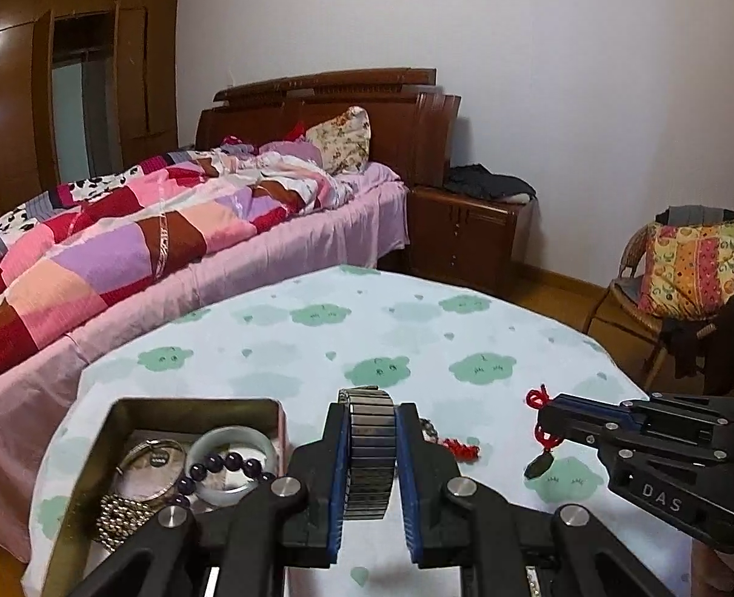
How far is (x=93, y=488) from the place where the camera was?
0.18 metres

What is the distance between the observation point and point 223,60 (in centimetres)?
240.2

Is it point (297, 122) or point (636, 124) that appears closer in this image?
point (636, 124)

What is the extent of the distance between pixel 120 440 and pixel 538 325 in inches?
18.00

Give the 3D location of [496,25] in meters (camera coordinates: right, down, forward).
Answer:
(0.641, -1.387, 1.426)

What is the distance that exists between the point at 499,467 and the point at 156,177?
1.40m

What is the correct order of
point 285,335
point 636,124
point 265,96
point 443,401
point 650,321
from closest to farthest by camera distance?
point 443,401 < point 285,335 < point 650,321 < point 636,124 < point 265,96

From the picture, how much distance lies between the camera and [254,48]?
7.281 feet

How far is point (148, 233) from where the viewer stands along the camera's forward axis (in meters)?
0.86

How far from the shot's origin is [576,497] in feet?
0.73

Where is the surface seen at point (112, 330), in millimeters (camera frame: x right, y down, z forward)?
(-573, 65, 696)

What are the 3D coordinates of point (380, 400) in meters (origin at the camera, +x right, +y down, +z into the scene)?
(0.004, 0.034, 0.121)

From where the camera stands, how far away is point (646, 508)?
0.324 ft

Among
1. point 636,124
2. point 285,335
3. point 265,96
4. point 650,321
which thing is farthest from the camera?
point 265,96

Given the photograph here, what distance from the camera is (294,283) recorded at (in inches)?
20.04

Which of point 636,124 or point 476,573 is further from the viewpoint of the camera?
point 636,124

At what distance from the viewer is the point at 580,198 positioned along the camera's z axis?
158.4 centimetres

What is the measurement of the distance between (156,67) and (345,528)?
12.333ft

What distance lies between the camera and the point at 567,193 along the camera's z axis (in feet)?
5.30

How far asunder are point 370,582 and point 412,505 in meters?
0.17

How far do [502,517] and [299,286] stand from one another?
455mm

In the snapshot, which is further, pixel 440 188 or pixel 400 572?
pixel 440 188

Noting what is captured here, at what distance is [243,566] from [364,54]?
2.33 metres
